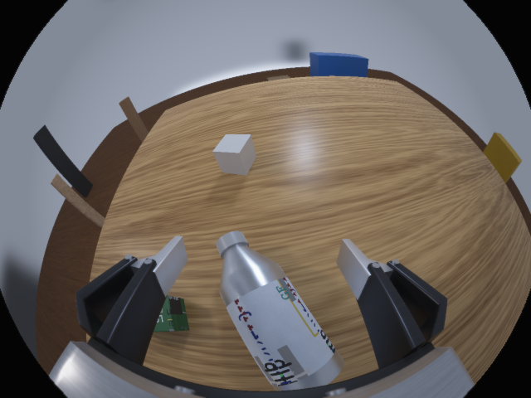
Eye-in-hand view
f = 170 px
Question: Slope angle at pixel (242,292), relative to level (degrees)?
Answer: 11

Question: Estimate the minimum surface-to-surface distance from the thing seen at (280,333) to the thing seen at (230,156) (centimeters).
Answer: 10.9

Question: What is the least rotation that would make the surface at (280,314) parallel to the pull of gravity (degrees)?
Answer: 71

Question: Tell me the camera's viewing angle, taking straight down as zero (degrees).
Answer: 37

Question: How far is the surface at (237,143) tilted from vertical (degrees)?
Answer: 90

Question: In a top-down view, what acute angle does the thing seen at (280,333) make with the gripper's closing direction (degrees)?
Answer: 61

